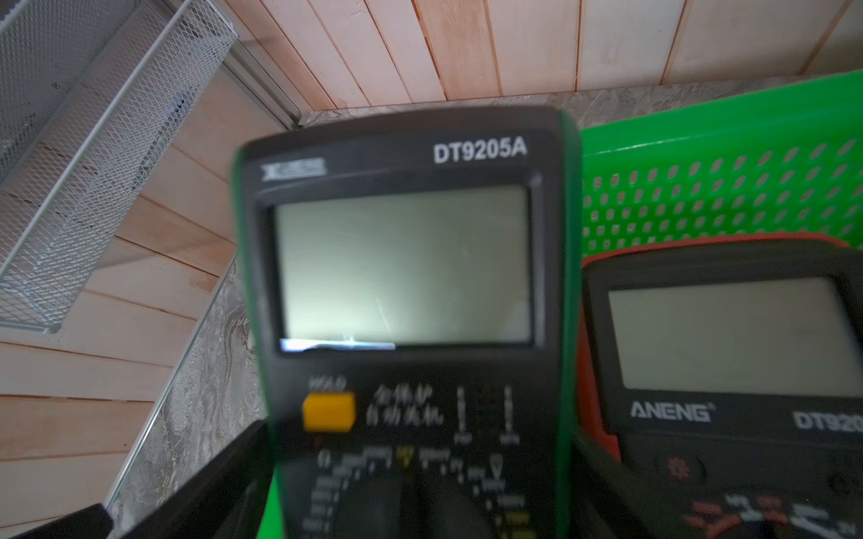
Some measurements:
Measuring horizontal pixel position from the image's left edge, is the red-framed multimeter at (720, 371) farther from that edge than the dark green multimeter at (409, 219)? Yes.
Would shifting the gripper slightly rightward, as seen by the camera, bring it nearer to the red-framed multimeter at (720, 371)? Yes.
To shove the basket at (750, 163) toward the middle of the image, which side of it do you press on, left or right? Right.
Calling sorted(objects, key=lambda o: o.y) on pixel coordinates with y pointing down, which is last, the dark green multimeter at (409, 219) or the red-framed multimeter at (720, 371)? The red-framed multimeter.
